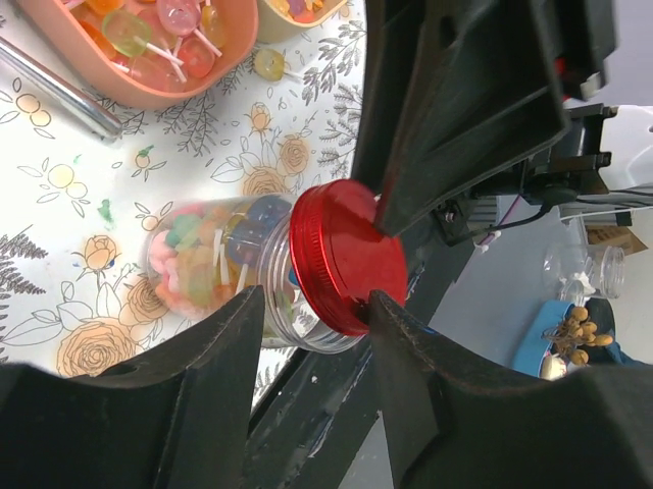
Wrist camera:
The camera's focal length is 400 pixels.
What's the depth of point (509,327) in this frame? Give it in millimetres. Roughly is fine. Reply in plain English.
I'd estimate 599 millimeters.
what's the gap in depth from point (300,263) to point (23,227)
Give it in millimetres. Roughly is fine. Reply in plain English.
Around 54 millimeters, I think.
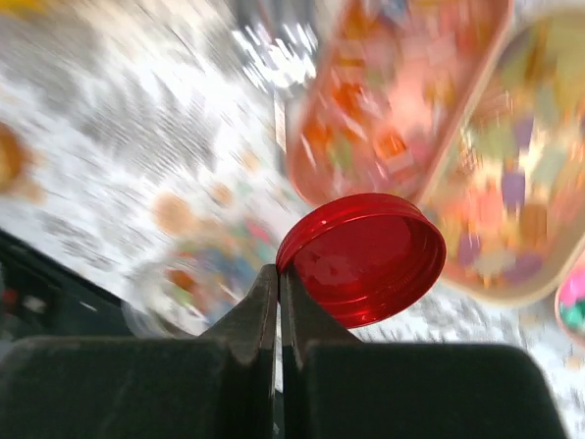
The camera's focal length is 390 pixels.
What's the depth of point (303,7) in this frame? Give it in millimetres. Roughly is fine. Reply in plain English.
I'd estimate 307 millimeters.
what's the gap in depth from point (320,31) to point (32,16)
Give it in millimetres. Roughly is fine. Reply in plain English.
Around 67 millimeters, I think.
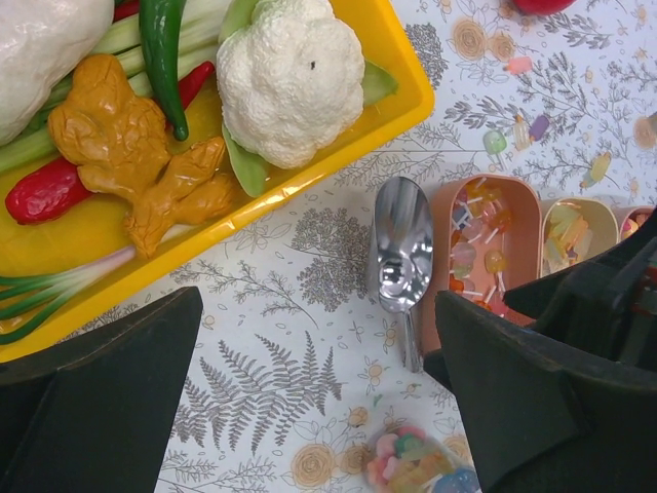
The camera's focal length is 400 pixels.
What's the depth of point (156,448) in this frame? Give it in millimetres. Roughly is fine. Reply in plain English.
I'd estimate 112 millimeters.
what's the gap in depth from point (539,420) to point (226,191)
Give it in millimetres. Roughly is fine. Reply in plain English.
Around 213 millimeters, I think.
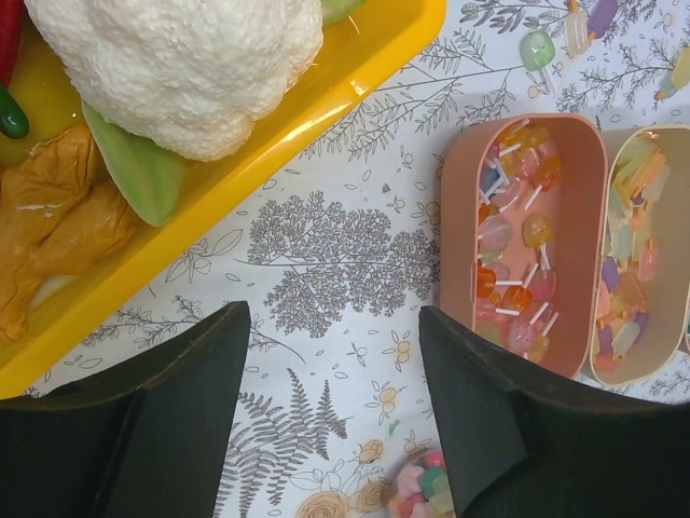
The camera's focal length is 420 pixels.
What's the depth of point (564,494) in this frame? Give it in millimetres. Roughly is fine. Reply in plain English.
I'd estimate 60 millimeters.
what's the gap in depth from point (377,240) to point (621,254)
Give it in millimetres. Roughly is fine. Reply in plain English.
Around 68 millimeters, I think.
